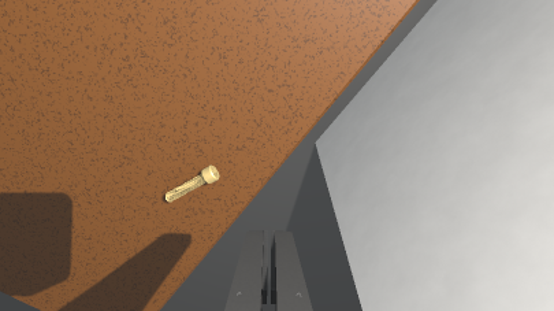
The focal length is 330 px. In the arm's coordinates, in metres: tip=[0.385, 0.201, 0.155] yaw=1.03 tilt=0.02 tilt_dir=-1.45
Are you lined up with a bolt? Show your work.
Bolt: pixel (194, 182)
Where the gripper would land: (272, 142)
Error right in the picture ≈ -0.044 m
Error up in the picture ≈ -0.023 m
Picture right, in the arm's axes = (cos(yaw), sin(yaw)) = (cos(1.03), sin(1.03)) = (0.515, 0.857)
Picture up, in the arm's axes = (-sin(yaw), cos(yaw)) = (-0.857, 0.515)
Move = error right × picture right + error up × picture up = -0.044 × (0.515, 0.857) + (-0.023) × (-0.857, 0.515) = (-0.003, -0.050) m
Target = tip + move = (0.385, 0.201) + (-0.003, -0.050) = (0.382, 0.151) m
Length of the move = √((-0.003)² + (-0.050)²) = 0.050 m
Lined up (within 0.02 m)? 0.050 ≥ 0.02, so no
